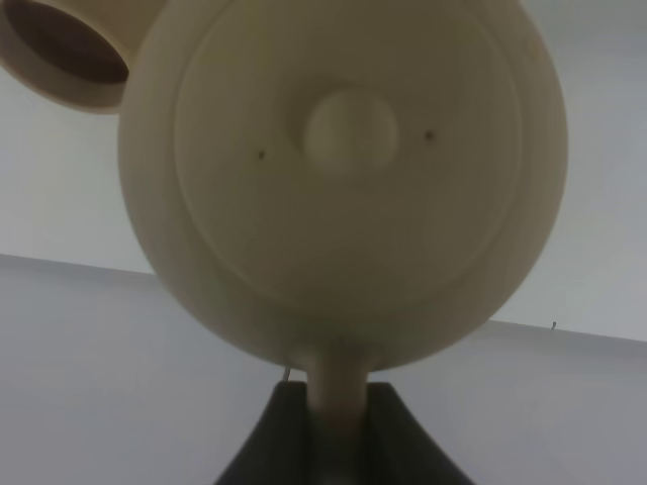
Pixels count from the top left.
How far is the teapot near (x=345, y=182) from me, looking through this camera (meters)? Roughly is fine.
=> About 0.10 m
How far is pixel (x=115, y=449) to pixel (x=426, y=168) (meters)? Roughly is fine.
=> About 0.37 m
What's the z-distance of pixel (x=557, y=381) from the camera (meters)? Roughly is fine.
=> About 0.35 m
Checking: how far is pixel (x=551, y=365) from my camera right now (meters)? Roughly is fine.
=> About 0.35 m
